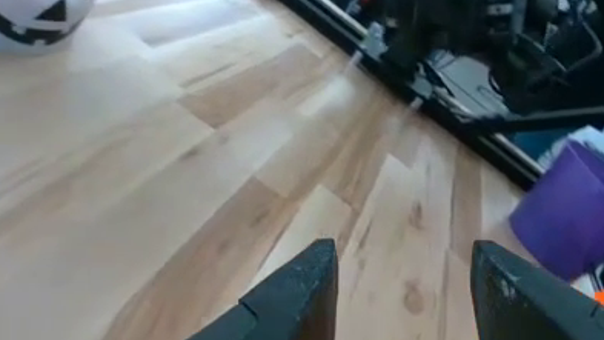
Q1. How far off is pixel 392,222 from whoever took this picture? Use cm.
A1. 44 cm.

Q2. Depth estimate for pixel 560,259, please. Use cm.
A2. 54 cm.

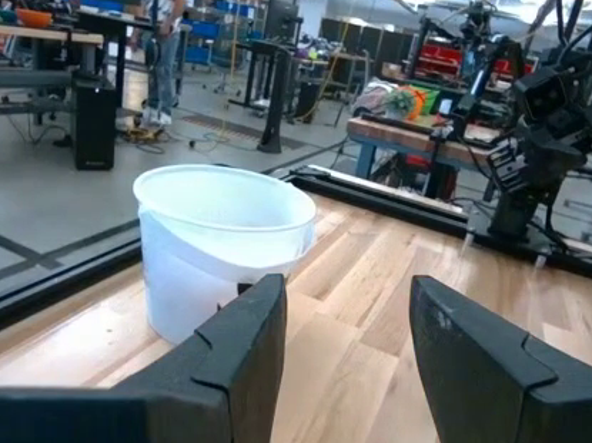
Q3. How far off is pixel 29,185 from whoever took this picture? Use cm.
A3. 290 cm.

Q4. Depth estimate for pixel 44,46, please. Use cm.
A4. 348 cm.

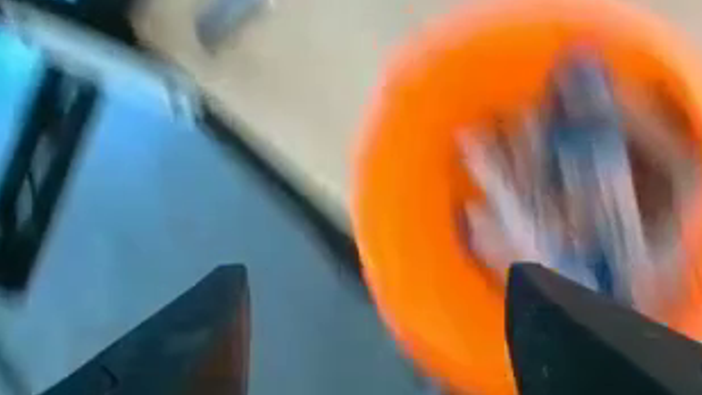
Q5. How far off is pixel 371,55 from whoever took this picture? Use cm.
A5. 46 cm.

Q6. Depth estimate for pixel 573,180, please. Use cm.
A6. 33 cm.

